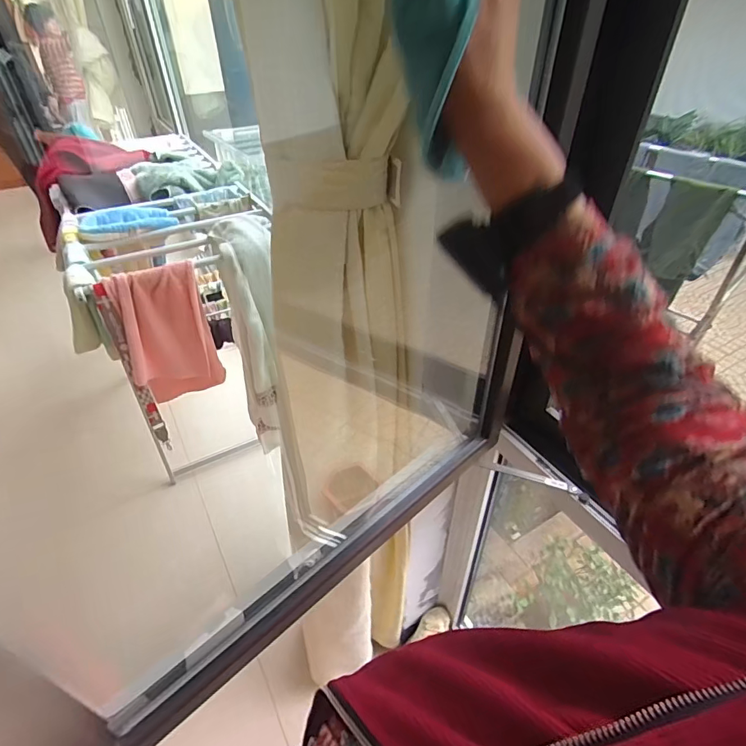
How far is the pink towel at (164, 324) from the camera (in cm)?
121.9
